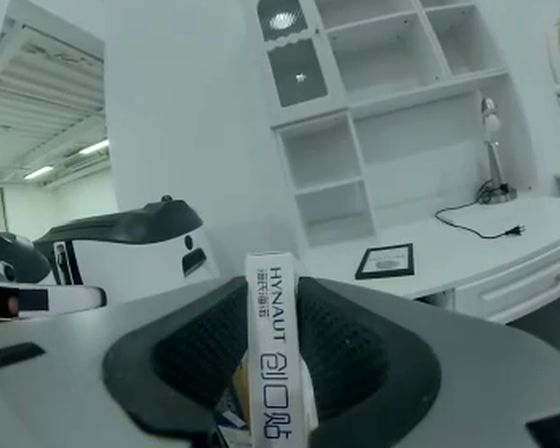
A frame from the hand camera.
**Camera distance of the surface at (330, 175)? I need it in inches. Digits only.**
41.6

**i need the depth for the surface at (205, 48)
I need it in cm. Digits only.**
106.1

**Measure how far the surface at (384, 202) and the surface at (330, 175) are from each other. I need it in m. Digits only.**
0.275

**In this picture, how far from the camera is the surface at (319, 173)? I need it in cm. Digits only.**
106.5

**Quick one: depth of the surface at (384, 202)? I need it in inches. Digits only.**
40.9

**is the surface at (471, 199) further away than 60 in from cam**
no

